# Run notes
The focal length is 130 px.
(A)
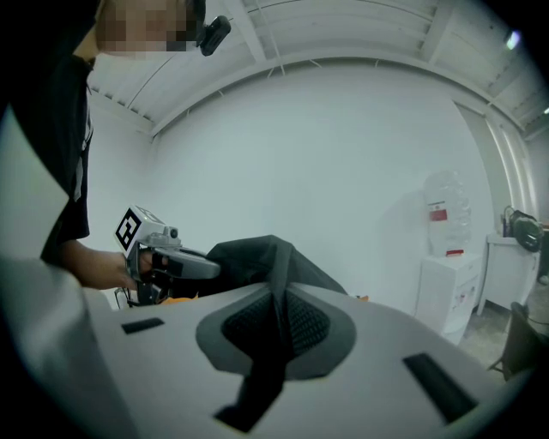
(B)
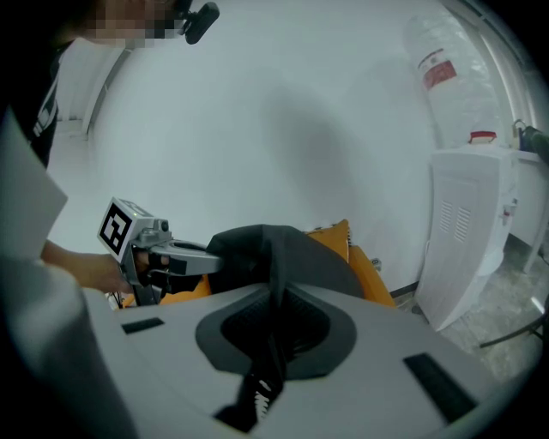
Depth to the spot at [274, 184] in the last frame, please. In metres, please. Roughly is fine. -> about 0.49 metres
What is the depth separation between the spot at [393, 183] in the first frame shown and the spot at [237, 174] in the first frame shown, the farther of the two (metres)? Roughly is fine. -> about 0.33 metres
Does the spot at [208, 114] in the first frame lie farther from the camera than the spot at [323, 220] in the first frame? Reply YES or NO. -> YES
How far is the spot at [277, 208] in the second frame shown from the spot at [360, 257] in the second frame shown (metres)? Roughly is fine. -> about 0.37 metres
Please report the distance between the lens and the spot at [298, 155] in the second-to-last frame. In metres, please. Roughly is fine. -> about 0.86 metres
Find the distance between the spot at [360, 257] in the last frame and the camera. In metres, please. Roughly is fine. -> about 0.41 metres
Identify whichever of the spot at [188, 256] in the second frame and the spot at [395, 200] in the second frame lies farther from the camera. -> the spot at [395, 200] in the second frame
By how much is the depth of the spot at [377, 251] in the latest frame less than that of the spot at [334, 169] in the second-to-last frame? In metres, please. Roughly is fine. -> 0.28 metres
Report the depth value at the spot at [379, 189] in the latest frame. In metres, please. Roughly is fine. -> about 0.42 metres
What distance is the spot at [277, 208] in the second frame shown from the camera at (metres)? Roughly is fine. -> about 0.52 metres
